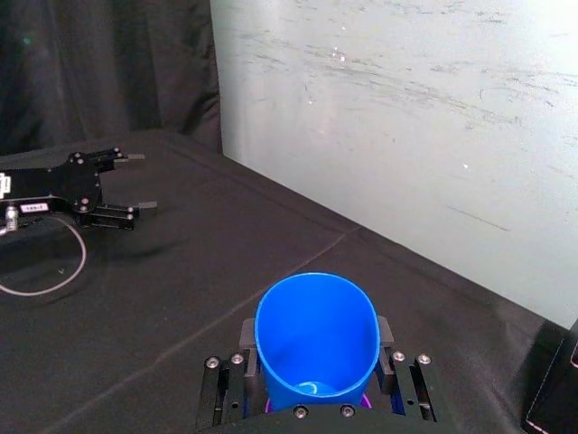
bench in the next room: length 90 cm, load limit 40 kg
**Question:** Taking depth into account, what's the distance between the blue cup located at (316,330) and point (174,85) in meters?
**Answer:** 0.837m

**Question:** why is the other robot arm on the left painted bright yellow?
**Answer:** it isn't yellow, the arm on the left is black.

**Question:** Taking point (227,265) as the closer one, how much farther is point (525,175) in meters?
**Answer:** 0.146m

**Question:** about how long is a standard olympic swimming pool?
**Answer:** an olympic pool is 50 meters long.

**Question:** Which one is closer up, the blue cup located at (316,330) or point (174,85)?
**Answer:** the blue cup located at (316,330)

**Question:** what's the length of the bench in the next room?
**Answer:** 90 cm

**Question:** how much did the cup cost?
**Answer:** can't tell from the photo

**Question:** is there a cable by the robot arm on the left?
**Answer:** yes, a pale cable loops out beside it.

